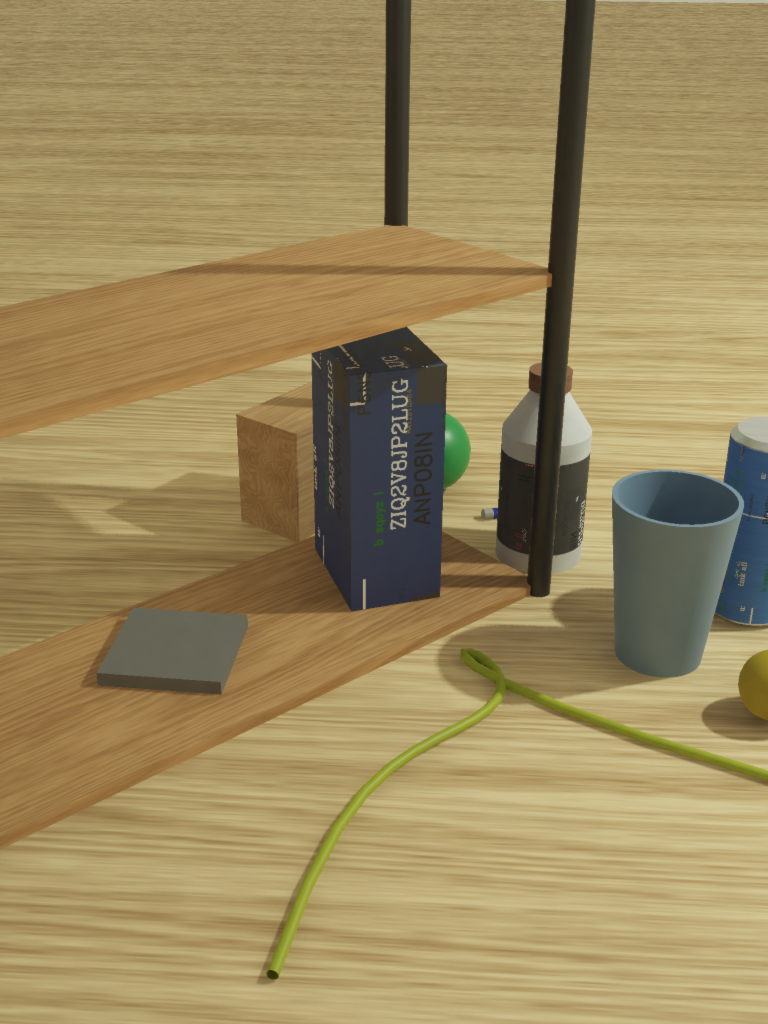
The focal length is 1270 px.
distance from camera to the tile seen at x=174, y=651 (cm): 78.8
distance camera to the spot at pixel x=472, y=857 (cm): 65.0
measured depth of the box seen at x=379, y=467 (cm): 80.6
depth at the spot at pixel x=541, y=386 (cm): 81.6
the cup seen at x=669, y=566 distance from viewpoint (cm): 75.0
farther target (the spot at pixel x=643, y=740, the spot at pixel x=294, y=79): spot at pixel x=294, y=79
